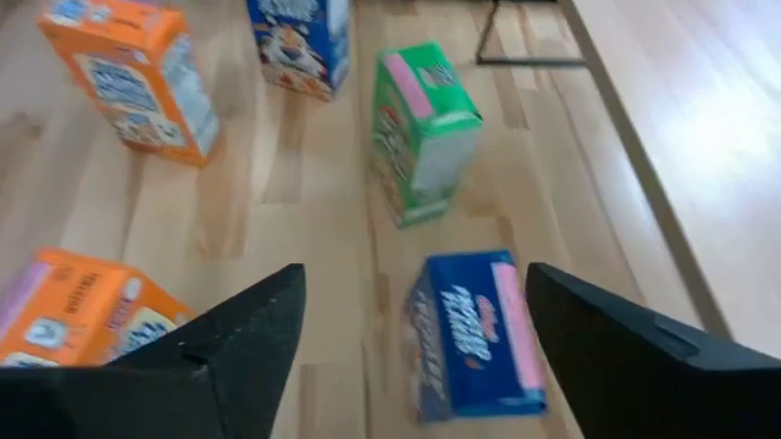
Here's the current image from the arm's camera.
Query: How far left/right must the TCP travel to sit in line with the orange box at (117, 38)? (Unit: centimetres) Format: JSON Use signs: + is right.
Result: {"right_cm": -17.2}
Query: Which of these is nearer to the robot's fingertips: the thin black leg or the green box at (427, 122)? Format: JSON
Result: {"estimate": "green box"}
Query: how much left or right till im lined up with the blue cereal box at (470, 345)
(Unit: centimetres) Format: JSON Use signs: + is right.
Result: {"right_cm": 2.4}
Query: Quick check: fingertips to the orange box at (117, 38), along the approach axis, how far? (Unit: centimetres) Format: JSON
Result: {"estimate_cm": 16.0}
